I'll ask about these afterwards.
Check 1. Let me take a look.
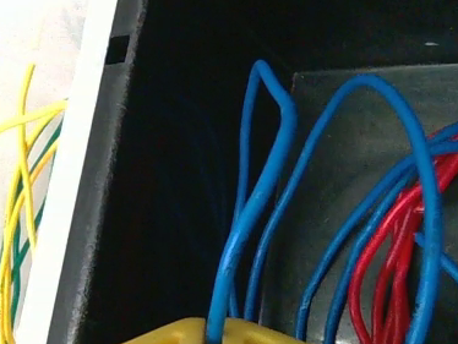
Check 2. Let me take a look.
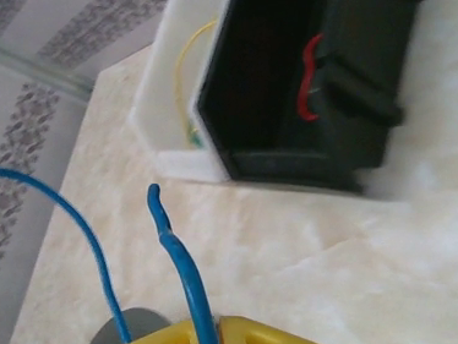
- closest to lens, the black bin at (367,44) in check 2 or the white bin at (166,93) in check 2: the black bin
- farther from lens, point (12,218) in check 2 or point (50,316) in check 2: point (12,218) in check 2
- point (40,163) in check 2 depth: 87.0 cm
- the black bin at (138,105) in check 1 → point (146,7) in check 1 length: 2.2 cm
